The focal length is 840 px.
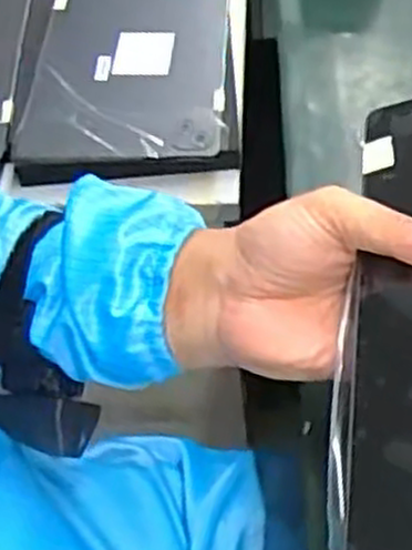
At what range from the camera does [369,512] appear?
11.41 inches

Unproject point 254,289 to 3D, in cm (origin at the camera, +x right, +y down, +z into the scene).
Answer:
(2.2, 0.7, 38.1)

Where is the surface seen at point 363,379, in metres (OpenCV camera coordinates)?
(0.060, 0.040, 0.325)

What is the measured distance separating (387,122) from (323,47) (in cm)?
18.5

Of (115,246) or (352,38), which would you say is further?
(352,38)

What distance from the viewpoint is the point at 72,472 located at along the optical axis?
1.824 feet

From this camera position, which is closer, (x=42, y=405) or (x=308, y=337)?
(x=308, y=337)

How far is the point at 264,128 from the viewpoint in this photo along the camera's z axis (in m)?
1.065

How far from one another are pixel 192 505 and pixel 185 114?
29.7 cm

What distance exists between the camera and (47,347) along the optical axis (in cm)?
42.5

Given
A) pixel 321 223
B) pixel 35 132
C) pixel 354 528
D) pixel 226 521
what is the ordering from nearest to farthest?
pixel 354 528
pixel 321 223
pixel 226 521
pixel 35 132

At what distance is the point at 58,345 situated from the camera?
0.425 meters

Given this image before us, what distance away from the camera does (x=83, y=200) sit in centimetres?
42.6

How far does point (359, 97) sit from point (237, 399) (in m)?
0.560

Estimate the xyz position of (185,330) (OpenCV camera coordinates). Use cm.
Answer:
(-0.9, 2.6, 40.1)

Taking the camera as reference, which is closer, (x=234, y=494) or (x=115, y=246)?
(x=115, y=246)

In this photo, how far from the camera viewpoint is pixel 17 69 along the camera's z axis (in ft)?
2.334

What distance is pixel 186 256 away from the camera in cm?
40.4

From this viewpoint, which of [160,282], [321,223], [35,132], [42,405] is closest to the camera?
[321,223]

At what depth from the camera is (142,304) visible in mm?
406

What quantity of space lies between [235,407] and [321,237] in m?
0.704

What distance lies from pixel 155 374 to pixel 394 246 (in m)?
0.140

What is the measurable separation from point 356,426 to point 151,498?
0.277 metres
